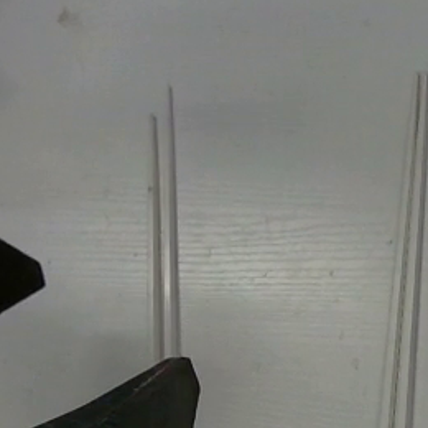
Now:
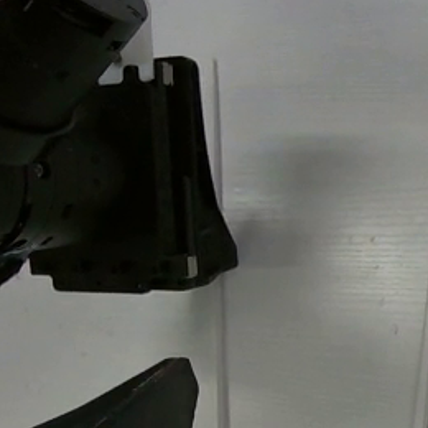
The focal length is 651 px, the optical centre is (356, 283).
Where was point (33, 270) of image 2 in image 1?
moved
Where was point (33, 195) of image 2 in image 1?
moved
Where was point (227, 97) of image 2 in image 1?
[182, 127]
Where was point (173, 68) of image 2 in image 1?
moved
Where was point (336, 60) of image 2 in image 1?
[292, 92]
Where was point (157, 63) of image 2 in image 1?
moved
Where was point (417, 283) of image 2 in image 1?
[376, 318]
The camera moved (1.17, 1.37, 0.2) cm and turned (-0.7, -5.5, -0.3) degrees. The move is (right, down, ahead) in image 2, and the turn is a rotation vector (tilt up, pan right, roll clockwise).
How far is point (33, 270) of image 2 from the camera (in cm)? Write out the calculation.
Match in image 1: it moved, so can't triangulate
Depth ≈ 27.9 cm
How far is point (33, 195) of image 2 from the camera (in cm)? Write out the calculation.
Match in image 1: it moved, so can't triangulate
Depth ≈ 21.6 cm
